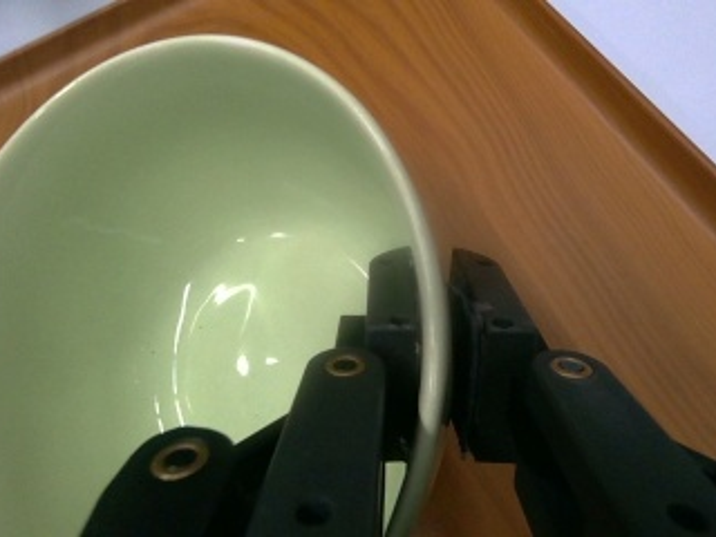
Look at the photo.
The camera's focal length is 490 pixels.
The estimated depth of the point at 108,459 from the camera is 15 cm.
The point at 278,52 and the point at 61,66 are 19 cm apart.
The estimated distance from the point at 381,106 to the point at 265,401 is 12 cm.
